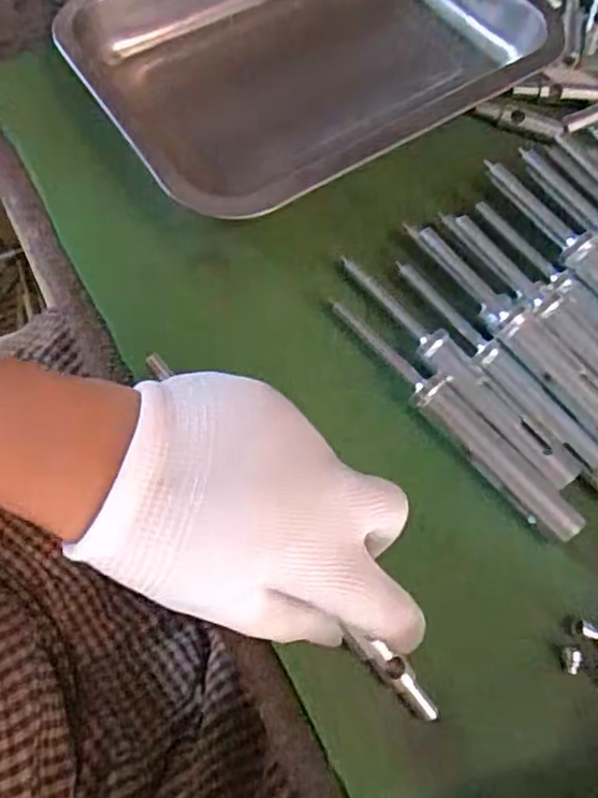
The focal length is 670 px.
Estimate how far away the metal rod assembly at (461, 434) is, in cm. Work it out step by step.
Edges: (340, 304), (566, 543)
Real span ≈ 15.0 cm
Span in pixels = √((566 - 340)² + (543 - 304)²) = 329 px
Distance = focal length × real span / span in pixels = 670 × 15.0 / 329 = 30.5 cm
